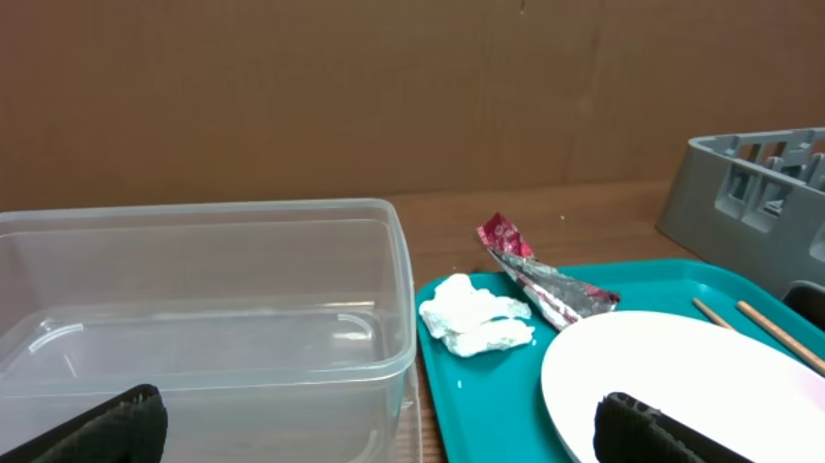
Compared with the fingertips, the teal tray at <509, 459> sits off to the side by 76 mm to the right.
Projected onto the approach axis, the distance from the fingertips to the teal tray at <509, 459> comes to 115 mm.
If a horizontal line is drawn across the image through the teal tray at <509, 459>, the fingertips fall above it.
